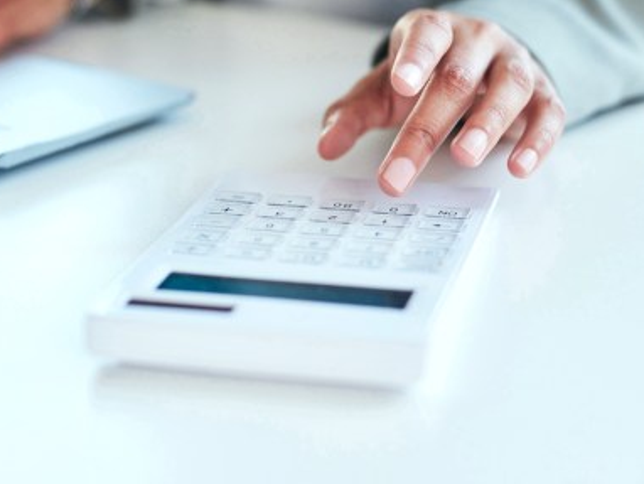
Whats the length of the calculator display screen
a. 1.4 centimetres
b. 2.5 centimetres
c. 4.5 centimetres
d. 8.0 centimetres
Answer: d
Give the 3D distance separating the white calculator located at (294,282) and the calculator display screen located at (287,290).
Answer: 0.5 centimetres.
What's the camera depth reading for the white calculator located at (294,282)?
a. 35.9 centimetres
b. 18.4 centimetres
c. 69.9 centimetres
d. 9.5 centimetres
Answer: c
